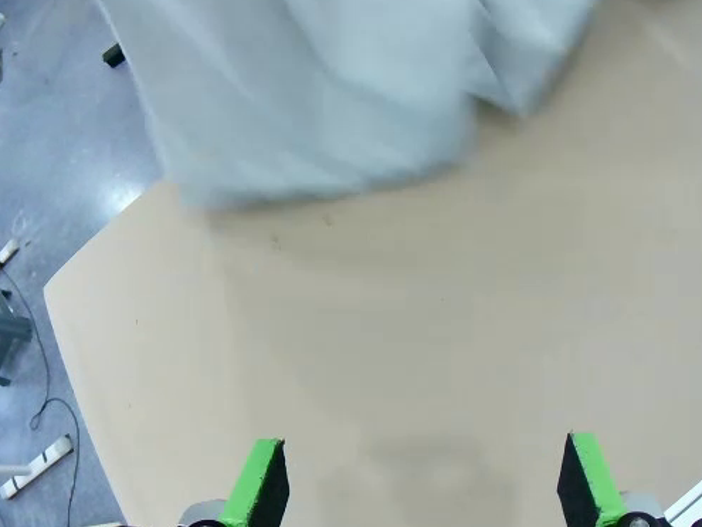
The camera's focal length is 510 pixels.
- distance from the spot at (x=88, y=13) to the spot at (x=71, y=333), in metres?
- 2.41m
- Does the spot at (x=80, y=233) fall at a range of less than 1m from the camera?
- No
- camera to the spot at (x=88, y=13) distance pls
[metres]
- 2.24m
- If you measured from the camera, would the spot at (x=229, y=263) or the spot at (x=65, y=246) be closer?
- The spot at (x=229, y=263)
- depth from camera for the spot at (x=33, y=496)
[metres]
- 1.61m
